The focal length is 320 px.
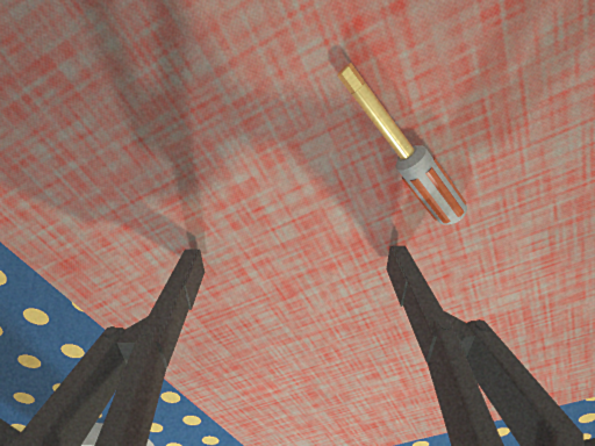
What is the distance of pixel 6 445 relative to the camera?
40.0 centimetres

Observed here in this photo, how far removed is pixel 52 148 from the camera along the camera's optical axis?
159mm

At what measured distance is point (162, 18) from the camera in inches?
5.17

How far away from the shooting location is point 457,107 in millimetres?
151

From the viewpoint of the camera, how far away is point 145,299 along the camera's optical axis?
0.696 feet

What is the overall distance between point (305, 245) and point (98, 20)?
142mm

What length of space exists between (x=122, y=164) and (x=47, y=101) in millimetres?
40

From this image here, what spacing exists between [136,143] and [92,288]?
108mm

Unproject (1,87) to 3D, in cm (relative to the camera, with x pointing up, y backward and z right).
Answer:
(6.0, -14.4, -13.2)

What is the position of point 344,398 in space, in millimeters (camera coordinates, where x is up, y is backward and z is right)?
(-150, -276, 40)

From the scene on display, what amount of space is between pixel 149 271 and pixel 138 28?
0.431 feet

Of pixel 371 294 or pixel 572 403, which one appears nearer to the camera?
pixel 371 294

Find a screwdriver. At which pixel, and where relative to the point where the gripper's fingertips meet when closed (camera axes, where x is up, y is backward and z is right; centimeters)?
[410, 158], offset (5.1, 3.8, 5.3)

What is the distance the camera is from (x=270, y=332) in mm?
231

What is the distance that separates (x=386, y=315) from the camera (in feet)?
0.733

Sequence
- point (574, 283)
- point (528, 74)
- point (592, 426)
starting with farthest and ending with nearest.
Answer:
point (592, 426) → point (574, 283) → point (528, 74)

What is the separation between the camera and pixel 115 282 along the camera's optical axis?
205 millimetres

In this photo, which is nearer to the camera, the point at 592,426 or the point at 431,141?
the point at 431,141
